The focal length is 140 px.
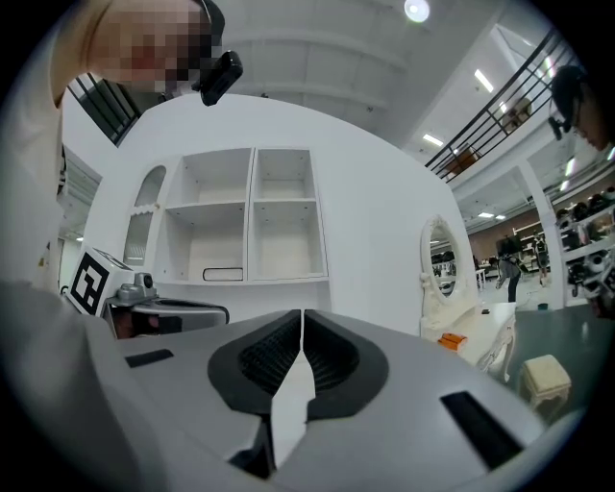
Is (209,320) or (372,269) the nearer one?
(209,320)

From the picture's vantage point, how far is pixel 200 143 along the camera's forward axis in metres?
0.83

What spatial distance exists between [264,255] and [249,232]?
242mm

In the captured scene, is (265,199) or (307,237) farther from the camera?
(307,237)

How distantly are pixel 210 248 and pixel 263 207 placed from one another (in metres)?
0.40

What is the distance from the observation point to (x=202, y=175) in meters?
0.71

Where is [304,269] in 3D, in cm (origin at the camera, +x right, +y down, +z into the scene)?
(-0.8, 13.8, 74.3)

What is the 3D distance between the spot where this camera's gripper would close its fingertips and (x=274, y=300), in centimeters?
65.4

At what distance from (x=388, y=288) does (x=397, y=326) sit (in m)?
0.25

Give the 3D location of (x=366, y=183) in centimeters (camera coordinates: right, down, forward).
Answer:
(43.5, -42.8, 94.6)

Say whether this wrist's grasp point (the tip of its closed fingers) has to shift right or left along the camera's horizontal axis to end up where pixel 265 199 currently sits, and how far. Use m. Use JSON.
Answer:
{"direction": "left", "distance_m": 0.151}

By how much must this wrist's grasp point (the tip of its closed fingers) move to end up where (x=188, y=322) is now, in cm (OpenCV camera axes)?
(-11.7, 3.2, 1.2)

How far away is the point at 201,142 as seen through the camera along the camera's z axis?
836mm

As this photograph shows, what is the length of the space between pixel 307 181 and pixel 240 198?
1.332ft

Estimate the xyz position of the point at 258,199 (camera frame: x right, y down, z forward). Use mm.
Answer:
(-190, -175, 551)

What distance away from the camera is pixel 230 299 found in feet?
2.19

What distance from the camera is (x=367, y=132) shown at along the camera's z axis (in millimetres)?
1148

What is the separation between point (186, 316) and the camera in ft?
0.39

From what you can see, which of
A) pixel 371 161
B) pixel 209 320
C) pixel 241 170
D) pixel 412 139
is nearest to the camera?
pixel 209 320

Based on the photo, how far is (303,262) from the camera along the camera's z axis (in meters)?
0.75

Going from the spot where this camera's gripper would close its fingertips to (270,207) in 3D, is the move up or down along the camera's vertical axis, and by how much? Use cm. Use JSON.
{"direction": "up", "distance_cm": 20.6}

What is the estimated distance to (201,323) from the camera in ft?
0.42

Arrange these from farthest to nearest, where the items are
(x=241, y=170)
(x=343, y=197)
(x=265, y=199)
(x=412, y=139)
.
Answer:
1. (x=412, y=139)
2. (x=343, y=197)
3. (x=241, y=170)
4. (x=265, y=199)

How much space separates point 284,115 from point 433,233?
5.259 feet

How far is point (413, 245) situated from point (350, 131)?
112.1 centimetres

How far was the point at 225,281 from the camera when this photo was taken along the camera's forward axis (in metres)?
0.47
